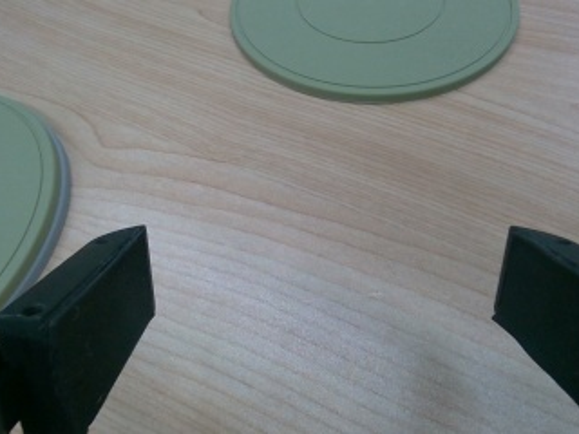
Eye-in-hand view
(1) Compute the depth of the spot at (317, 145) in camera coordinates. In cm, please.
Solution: 17.6 cm, roughly.
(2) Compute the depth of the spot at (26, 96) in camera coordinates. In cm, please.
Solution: 20.7 cm, roughly.
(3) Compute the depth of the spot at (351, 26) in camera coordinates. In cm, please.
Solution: 21.3 cm, roughly.
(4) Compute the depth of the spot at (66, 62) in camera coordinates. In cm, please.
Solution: 22.0 cm, roughly.
